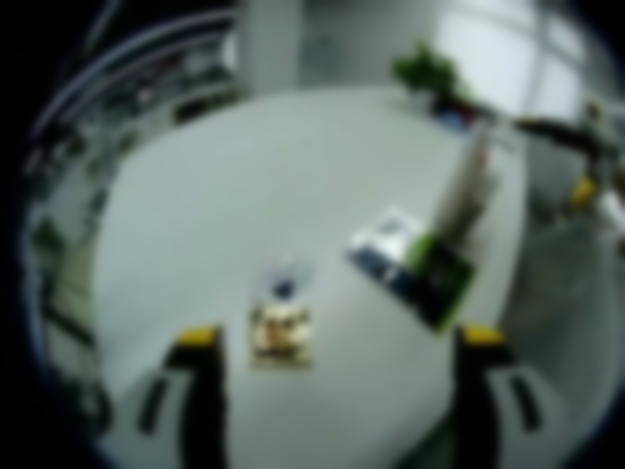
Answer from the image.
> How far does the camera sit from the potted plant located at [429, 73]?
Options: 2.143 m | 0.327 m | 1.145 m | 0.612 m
0.612 m
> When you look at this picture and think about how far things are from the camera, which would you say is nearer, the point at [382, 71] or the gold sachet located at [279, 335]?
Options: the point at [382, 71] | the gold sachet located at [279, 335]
the gold sachet located at [279, 335]
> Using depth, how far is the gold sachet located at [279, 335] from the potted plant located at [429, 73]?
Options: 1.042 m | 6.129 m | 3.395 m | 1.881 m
1.042 m
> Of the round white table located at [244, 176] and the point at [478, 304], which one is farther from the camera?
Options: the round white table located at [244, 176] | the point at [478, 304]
the round white table located at [244, 176]
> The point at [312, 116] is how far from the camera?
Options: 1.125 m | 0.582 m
0.582 m
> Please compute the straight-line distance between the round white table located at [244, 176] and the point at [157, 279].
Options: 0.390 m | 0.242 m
0.242 m
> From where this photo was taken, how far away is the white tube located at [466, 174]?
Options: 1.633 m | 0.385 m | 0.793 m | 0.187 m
0.187 m
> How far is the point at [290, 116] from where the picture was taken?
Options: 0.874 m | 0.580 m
0.580 m
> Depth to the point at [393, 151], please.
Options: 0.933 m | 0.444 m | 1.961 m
0.444 m
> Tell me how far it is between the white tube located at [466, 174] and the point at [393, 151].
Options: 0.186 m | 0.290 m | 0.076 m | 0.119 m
0.290 m
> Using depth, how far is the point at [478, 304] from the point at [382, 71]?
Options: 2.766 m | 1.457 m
2.766 m
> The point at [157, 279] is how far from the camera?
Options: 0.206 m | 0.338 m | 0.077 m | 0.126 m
0.206 m
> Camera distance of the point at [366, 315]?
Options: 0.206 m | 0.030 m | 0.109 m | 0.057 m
0.206 m
